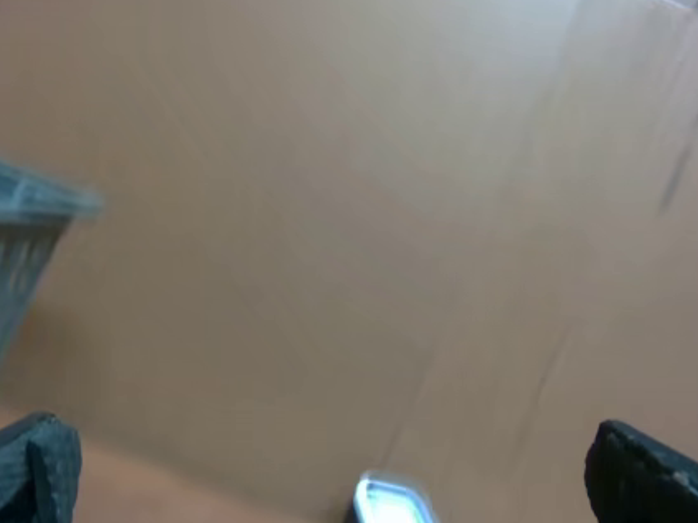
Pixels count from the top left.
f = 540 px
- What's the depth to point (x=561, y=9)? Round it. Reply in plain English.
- Maybe 63 centimeters.
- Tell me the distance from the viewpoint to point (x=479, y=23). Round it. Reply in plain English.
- Its depth is about 63 centimeters.
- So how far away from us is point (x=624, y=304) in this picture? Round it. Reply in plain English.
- Point (x=624, y=304) sits about 66 centimeters away.
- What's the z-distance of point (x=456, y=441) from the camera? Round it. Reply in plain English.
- It's 66 centimeters away.
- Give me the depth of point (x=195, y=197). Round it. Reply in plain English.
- I'd say 63 centimeters.
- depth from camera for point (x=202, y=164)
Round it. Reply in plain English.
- The depth is 62 centimeters.
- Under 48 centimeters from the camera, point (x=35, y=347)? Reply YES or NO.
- NO.
